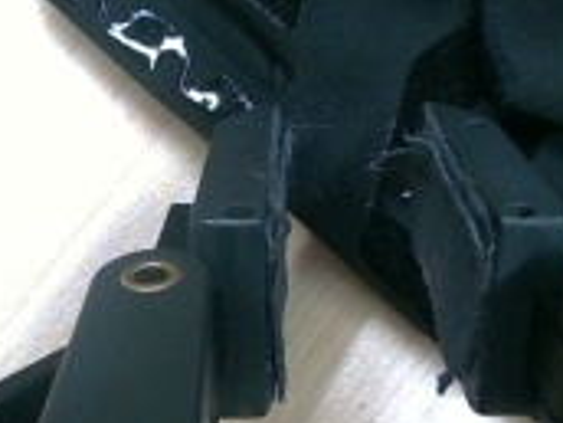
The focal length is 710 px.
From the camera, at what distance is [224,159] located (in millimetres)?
90

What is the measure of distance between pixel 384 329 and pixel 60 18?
0.261 feet

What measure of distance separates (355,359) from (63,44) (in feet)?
0.249

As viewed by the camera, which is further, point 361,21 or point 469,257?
point 361,21

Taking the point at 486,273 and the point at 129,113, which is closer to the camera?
the point at 486,273

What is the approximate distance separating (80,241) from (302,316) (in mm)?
39

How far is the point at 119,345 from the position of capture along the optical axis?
0.066 meters

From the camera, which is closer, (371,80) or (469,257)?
(469,257)

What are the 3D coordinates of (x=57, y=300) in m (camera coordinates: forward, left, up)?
(0.117, 0.036, -0.014)

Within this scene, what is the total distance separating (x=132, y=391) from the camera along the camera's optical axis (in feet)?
0.200

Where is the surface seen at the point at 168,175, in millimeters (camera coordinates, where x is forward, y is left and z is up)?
(125, 19, 6)

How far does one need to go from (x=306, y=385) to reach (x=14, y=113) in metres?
0.069

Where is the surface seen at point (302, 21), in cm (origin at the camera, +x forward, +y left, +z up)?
(12.4, -0.4, 3.3)

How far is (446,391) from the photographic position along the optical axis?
0.117 metres

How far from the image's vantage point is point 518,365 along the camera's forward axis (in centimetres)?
8.1

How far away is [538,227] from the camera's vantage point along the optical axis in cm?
7.5

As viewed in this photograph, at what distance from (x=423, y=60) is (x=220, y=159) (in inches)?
2.06

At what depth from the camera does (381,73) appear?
0.122 m

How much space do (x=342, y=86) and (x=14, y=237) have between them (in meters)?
0.060

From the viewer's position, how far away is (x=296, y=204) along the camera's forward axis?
11.0cm

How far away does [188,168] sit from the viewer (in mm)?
121
